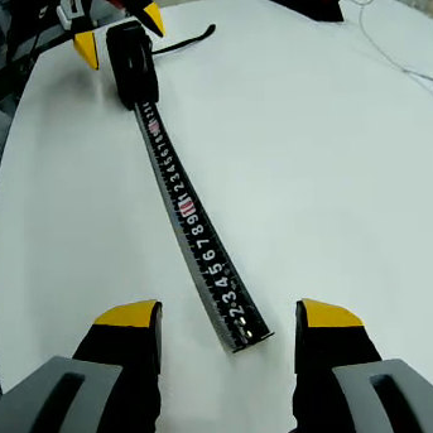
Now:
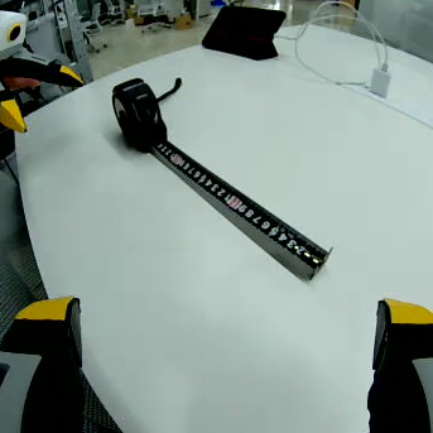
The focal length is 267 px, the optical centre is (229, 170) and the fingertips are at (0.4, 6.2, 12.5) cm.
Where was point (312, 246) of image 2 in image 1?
[254, 313]
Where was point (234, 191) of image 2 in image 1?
[191, 190]
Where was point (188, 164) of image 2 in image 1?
[161, 137]
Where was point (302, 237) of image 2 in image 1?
[245, 294]
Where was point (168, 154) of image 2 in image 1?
[148, 117]
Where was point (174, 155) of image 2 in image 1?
[153, 121]
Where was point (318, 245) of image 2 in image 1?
[261, 315]
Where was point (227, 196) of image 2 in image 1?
[183, 195]
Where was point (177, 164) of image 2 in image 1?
[151, 133]
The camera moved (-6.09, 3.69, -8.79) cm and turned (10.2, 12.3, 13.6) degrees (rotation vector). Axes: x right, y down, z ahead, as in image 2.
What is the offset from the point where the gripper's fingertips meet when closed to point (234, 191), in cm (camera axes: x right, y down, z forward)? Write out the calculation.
In image 1: (191, 190)
Lens distortion: small
With the camera's turn undone = (191, 190) rotated by (-10.2, -12.3, -13.6) degrees = (140, 258)
Shift in x = 140 - 234 = -94 px
Pixels from centre = 140 - 229 = -89 px
Depth = (focal length * move right - pixels from centre * move ahead) / shift = (267 * (-6.09) - (-89) * (-8.79)) / (-94) = (-1626.03 - 782.31) / (-94) = -2408.34 / (-94) = 25.6 cm
Right of the camera = (x - centre x) * depth / focal length = (234 - 229) * 25.6 / 267 = 0.5 cm
Down from the camera = (y - centre y) * depth / focal length = (191 - 170) * 25.6 / 267 = 2.0 cm
From the fingertips = (right, down, depth) - fingertips = (0.5, 2.0, 25.6) - (0.4, 6.2, 12.5) = (0.1, -4.2, 13.1) cm
Would closing now pinch that exact spot? no
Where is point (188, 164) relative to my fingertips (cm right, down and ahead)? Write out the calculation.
In image 1: (161, 137)
Lens distortion: small
With the camera's turn undone = (161, 137) rotated by (-10.2, -12.3, -13.6) degrees = (95, 209)
Shift in x = 95 - 188 = -93 px
Pixels from centre = 95 - 229 = -134 px
Depth = (focal length * move right - pixels from centre * move ahead) / shift = (267 * (-6.09) - (-134) * (-8.79)) / (-93) = (-1626.03 - 1177.86) / (-93) = -2803.89 / (-93) = 30.1 cm
Right of the camera = (x - centre x) * depth / focal length = (188 - 229) * 30.1 / 267 = -4.6 cm
Down from the camera = (y - centre y) * depth / focal length = (164 - 170) * 30.1 / 267 = -0.7 cm
From the fingertips = (right, down, depth) - fingertips = (-4.6, -0.7, 30.1) - (0.4, 6.2, 12.5) = (-5.0, -6.9, 17.6) cm
Would closing now pinch that exact spot? no
